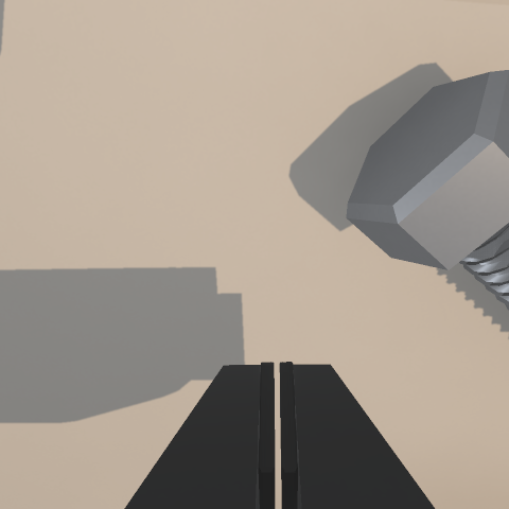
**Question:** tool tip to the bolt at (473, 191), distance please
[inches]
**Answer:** I'd put it at 1.7 inches.

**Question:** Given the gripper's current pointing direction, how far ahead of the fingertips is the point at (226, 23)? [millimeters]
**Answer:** Roughly 40 millimeters ahead of the tips.

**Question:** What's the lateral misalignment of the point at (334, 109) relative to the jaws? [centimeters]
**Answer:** For the point at (334, 109): 1.1 centimeters to the right.

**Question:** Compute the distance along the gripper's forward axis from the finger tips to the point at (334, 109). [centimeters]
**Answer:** Roughly 4.0 centimeters ahead of the tips.

